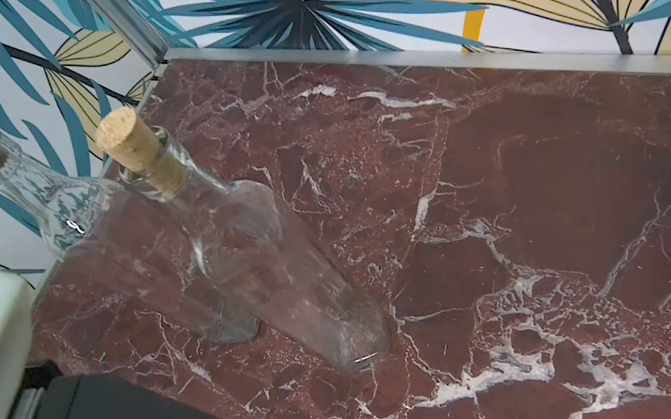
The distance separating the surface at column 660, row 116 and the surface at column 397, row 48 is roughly 304 mm.
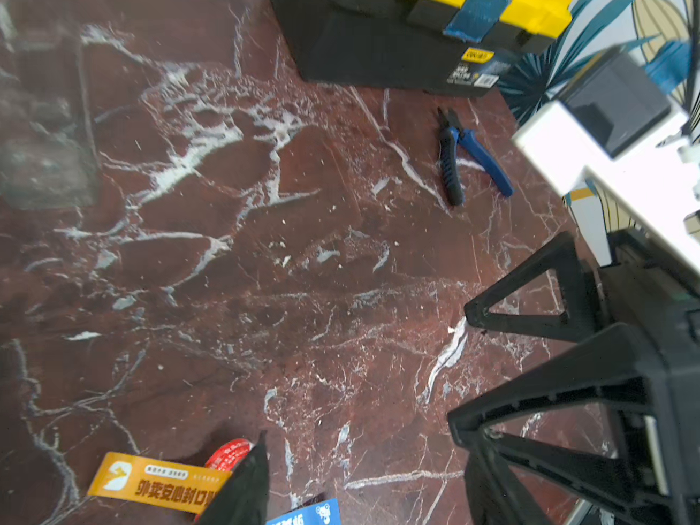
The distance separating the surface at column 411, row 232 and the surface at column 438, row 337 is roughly 110 mm.
